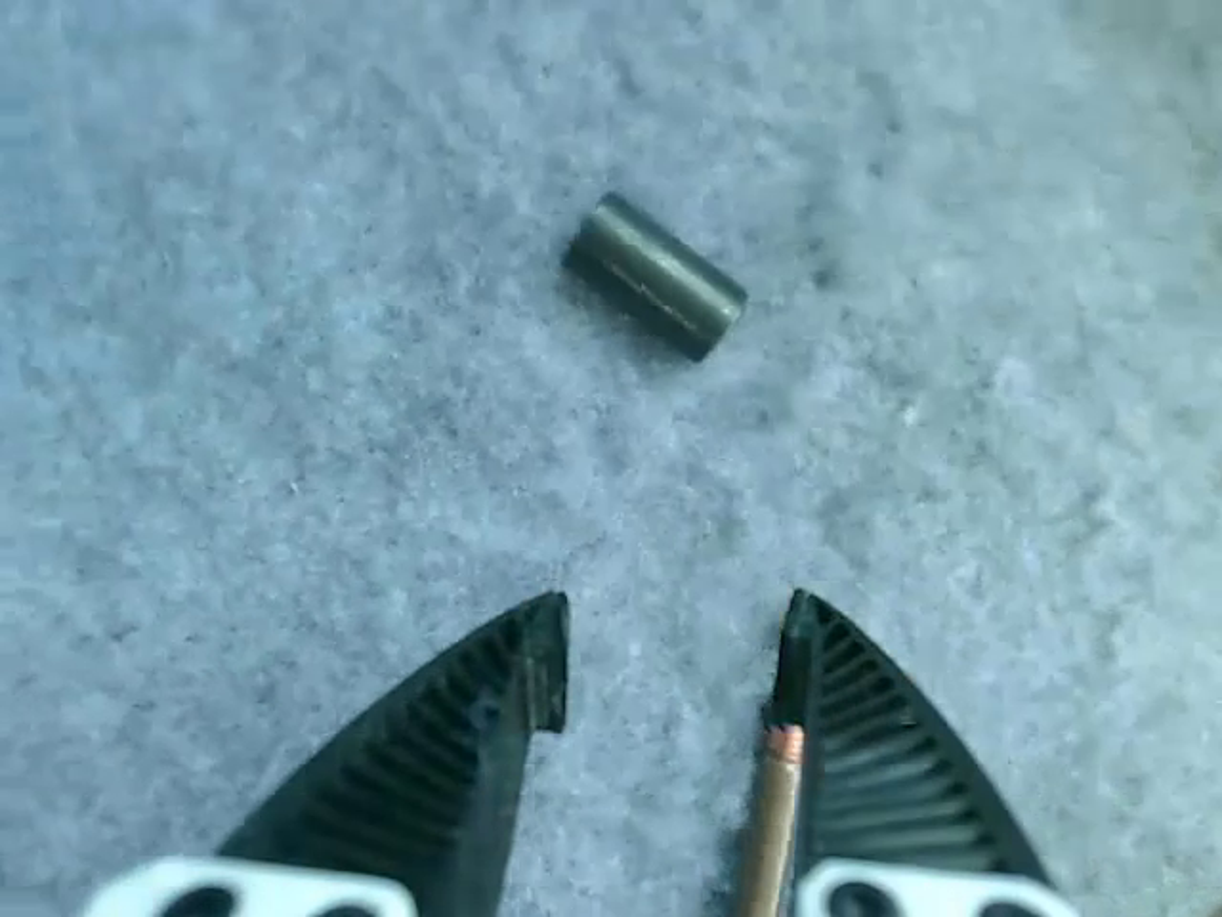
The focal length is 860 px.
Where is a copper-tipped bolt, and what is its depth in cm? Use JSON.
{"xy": [774, 824], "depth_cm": 17.5}
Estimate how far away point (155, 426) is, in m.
0.17
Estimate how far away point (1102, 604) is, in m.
0.19
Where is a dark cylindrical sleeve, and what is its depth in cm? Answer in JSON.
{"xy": [653, 281], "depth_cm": 16.6}
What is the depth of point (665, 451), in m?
0.18
